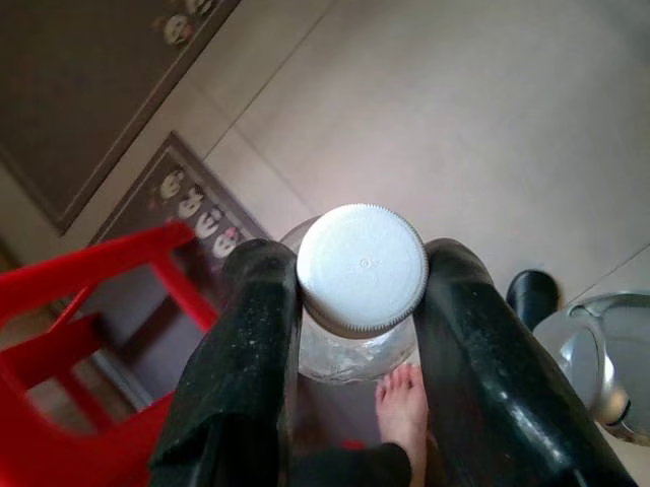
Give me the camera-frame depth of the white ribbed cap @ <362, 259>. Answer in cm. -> 8.5 centimeters
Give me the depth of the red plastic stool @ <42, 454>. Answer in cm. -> 39.3 centimeters
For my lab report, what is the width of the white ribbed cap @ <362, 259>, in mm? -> 26 millimeters
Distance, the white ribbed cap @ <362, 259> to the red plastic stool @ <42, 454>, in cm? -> 46.3 centimeters
